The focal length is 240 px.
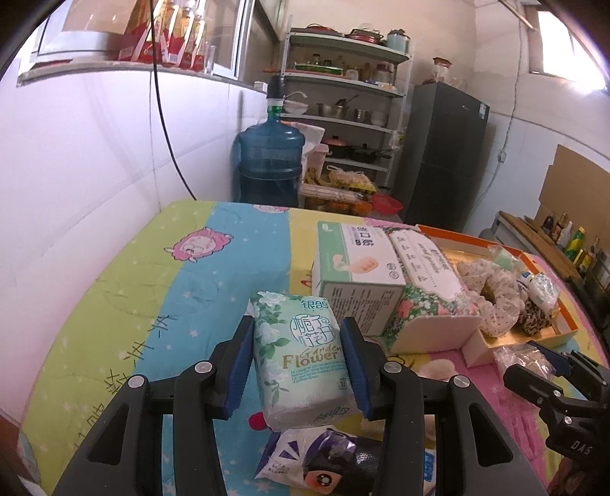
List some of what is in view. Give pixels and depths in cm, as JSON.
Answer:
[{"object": "table", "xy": [153, 290], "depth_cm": 21.8}, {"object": "Garden Flower tissue pack", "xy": [301, 355], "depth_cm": 9.7}]

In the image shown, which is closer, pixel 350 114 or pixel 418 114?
pixel 418 114

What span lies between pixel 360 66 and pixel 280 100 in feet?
4.947

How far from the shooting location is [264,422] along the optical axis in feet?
0.439

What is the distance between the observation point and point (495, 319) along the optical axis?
19.1cm

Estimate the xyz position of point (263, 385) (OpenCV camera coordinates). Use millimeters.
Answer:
(-16, 52, 88)

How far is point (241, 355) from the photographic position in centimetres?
8.8

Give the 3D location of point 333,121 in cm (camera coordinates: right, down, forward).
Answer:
(25.9, -111.1, 163.1)

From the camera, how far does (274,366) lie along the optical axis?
9.2cm

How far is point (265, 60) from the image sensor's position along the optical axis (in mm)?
1469

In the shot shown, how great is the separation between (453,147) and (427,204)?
1.843 feet

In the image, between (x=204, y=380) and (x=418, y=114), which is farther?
(x=418, y=114)

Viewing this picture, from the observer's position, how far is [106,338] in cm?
15.8

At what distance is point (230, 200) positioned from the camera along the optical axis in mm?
883

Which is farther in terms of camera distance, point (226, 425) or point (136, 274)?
point (136, 274)

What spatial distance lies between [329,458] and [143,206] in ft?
1.399

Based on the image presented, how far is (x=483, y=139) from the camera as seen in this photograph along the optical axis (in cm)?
133.5

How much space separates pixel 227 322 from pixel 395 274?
14.9 centimetres
